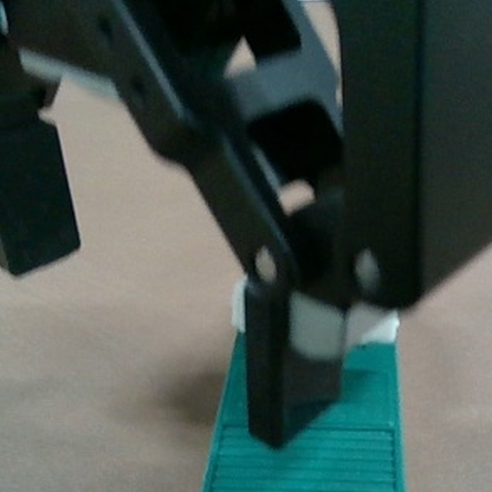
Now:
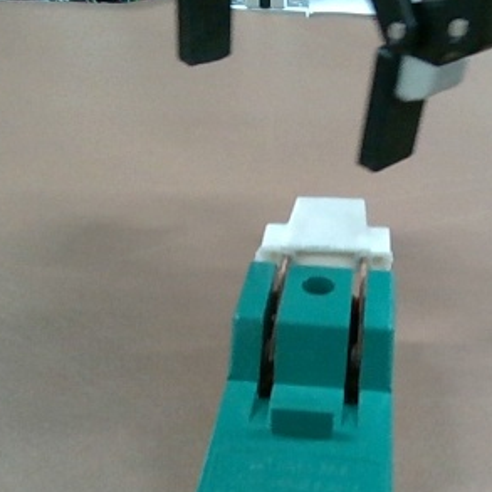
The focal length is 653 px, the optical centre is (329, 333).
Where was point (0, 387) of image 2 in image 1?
[26, 343]
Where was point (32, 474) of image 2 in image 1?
[63, 415]
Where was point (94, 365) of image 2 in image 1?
[113, 320]
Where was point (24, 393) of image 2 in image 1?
[49, 347]
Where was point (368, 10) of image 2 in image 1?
out of view
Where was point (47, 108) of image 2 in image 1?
hidden
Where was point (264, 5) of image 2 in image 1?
out of view
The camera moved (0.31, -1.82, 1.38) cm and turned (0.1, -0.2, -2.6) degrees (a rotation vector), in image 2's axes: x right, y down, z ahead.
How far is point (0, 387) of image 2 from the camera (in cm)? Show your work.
Match in image 1: (26, 343)
Lens distortion: small
With the camera's turn undone = (26, 343) rotated by (-0.1, 0.2, 2.6) degrees = (29, 330)
Disparity in y = 330 - 387 = -57 px
Pixels from centre = 330 - 333 = -3 px
Depth = (focal length * move down - pixels from centre * move ahead) / disparity = (653 * (-1.82) - (-3) * 1.38) / (-57) = (-1188.46 - (-4.14)) / (-57) = -1184.32 / (-57) = 20.8 cm
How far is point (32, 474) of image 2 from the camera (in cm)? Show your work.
Match in image 1: (63, 415)
Lens distortion: small
With the camera's turn undone = (63, 415) rotated by (-0.1, 0.2, 2.6) degrees = (62, 404)
Disparity in y = 404 - 474 = -70 px
Pixels from centre = 404 - 333 = 71 px
Depth = (focal length * move down - pixels from centre * move ahead) / disparity = (653 * (-1.82) - 71 * 1.38) / (-70) = (-1188.46 - 97.98) / (-70) = -1286.44 / (-70) = 18.4 cm
